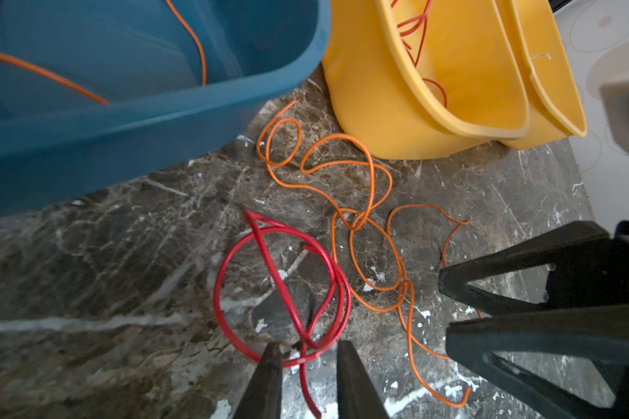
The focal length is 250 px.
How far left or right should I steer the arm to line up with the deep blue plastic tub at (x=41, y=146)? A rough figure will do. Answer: 0.05 meters left.
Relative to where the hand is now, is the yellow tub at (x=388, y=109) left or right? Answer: Right.
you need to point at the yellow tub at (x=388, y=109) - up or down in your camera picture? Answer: Up.
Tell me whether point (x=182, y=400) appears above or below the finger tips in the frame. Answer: Below.
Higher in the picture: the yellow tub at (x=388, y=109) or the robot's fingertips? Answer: The yellow tub at (x=388, y=109).
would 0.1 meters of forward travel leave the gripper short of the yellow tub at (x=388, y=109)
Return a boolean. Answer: False
